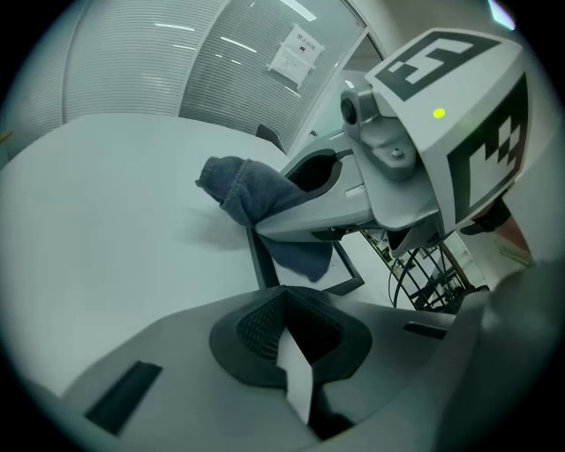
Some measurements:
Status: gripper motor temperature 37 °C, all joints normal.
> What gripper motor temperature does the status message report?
37 °C
> Estimate depth: the cloth at (244, 185). I need it in mm. Leave out the unit.
108
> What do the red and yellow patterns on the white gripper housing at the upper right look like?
The patterns on that housing are black and white, not red and yellow, and look like square marker tags.
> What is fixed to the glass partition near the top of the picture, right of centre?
Sheets of white paper
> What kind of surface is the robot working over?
It is working over a smooth white tabletop.
